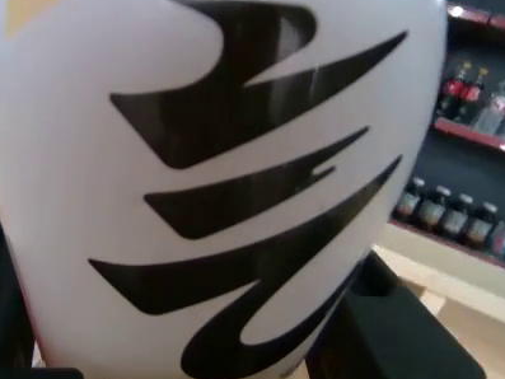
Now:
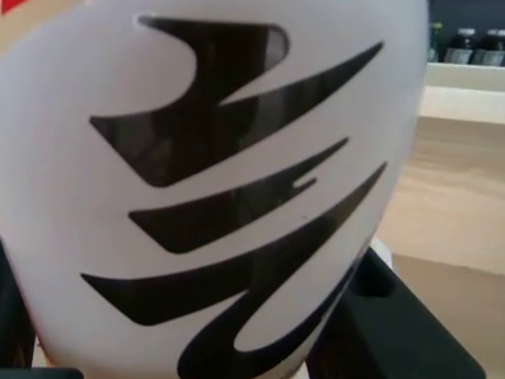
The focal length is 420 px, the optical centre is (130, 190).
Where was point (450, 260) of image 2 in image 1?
hidden
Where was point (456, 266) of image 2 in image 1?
hidden
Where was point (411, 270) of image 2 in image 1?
hidden
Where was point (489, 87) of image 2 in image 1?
hidden
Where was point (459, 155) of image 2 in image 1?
hidden
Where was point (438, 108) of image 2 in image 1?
hidden
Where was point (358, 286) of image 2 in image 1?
on the gripper
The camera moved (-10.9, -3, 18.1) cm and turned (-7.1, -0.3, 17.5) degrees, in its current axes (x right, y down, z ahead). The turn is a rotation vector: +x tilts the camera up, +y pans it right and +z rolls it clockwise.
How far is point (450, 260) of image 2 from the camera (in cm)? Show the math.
In image 1: hidden, so can't triangulate
Depth ≈ 38.2 cm
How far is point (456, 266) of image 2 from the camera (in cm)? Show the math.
In image 1: hidden, so can't triangulate
Depth ≈ 38.2 cm
